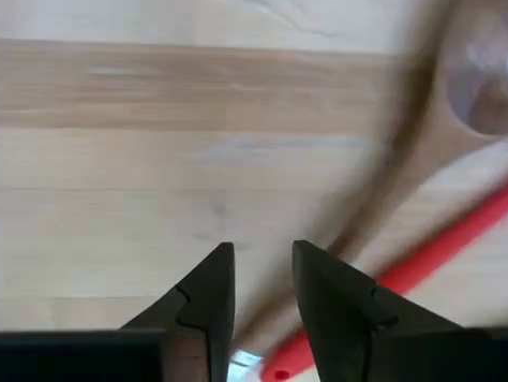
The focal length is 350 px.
> Which side edge of the image is the wooden spoon seen at <501, 79> not close to, left or right?
Left.
> In a sideways sweep starting at the far left edge of the camera view, does the gripper line up with the wooden spoon seen at <501, 79> after or before its current spot?
After.
